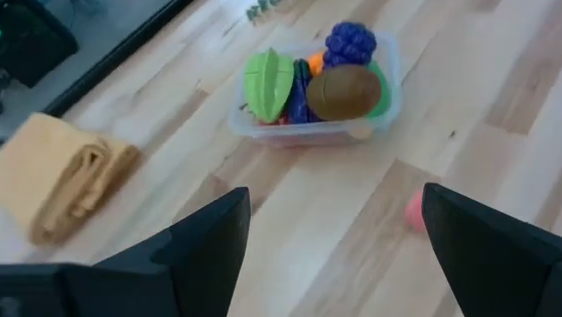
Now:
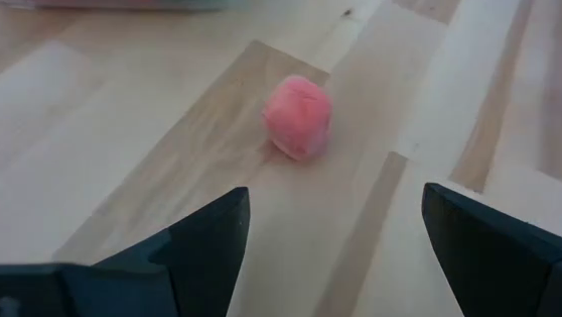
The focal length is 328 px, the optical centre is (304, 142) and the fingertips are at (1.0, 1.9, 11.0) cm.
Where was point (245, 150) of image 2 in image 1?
[395, 229]
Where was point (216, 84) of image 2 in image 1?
[376, 189]
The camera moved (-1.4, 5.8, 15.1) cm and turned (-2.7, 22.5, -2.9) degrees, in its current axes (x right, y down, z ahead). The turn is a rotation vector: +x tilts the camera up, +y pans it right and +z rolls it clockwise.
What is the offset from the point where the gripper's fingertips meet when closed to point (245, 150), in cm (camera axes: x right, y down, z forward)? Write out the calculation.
Match in image 1: (395, 229)
Lens distortion: small
With the camera's turn undone = (395, 229) rotated by (2.7, -22.5, 2.9) degrees = (260, 211)
Disparity in y = 211 - 150 = 61 px
Pixels from centre = 211 - 142 = 69 px
Depth = (focal length · move down - pixels from centre · move ahead) / disparity = (328 · 5.8 - 69 · 15.1) / 61 = (1902.4 - 1041.9) / 61 = 860.5 / 61 = 14.1 cm
Right of the camera = (x - centre x) · depth / focal length = (245 - 304) · 14.1 / 328 = -2.5 cm
Down from the camera = (y - centre y) · depth / focal length = (150 - 142) · 14.1 / 328 = 0.3 cm
Offset = (right, down, depth) - fingertips = (-2.5, 0.3, 14.1) - (1.0, 1.9, 11.0) = (-3.5, -1.6, 3.1) cm
Between the fingers? no
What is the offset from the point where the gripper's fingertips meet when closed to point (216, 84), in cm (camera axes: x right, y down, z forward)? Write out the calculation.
Match in image 1: (376, 189)
Lens distortion: small
With the camera's turn undone = (376, 189) rotated by (2.7, -22.5, 2.9) degrees = (243, 173)
Disparity in y = 173 - 84 = 89 px
Pixels from centre = 173 - 142 = 31 px
Depth = (focal length · move down - pixels from centre · move ahead) / disparity = (328 · 5.8 - 31 · 15.1) / 89 = (1902.4 - 468.1) / 89 = 1434.3 / 89 = 16.1 cm
Right of the camera = (x - centre x) · depth / focal length = (216 - 304) · 16.1 / 328 = -4.3 cm
Down from the camera = (y - centre y) · depth / focal length = (84 - 142) · 16.1 / 328 = -2.8 cm
Offset = (right, down, depth) - fingertips = (-4.3, -2.8, 16.1) - (1.0, 1.9, 11.0) = (-5.3, -4.7, 5.1) cm
Between the fingers? no
